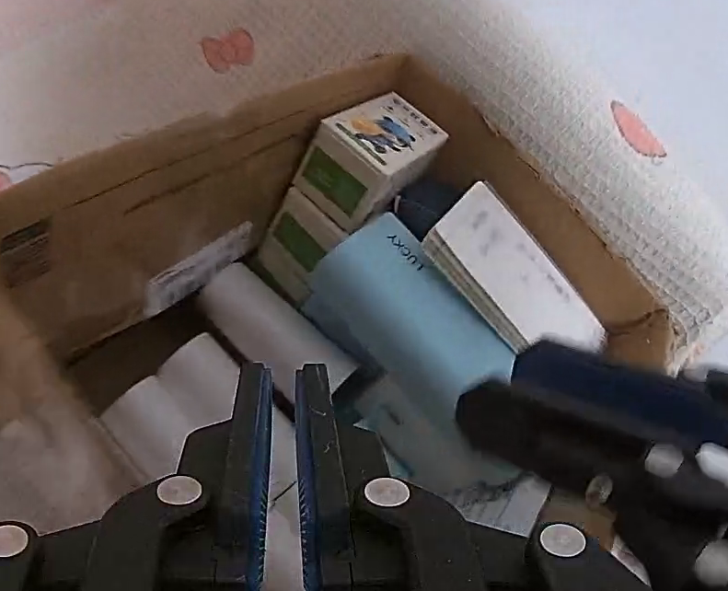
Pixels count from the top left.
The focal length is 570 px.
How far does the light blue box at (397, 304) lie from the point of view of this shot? 11.7 inches.
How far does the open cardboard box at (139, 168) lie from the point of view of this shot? 8.0 inches.
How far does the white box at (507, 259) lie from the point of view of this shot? 12.9 inches.
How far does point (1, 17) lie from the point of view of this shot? 15.3 inches.
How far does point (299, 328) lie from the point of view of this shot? 13.4 inches.
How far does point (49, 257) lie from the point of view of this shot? 7.5 inches.
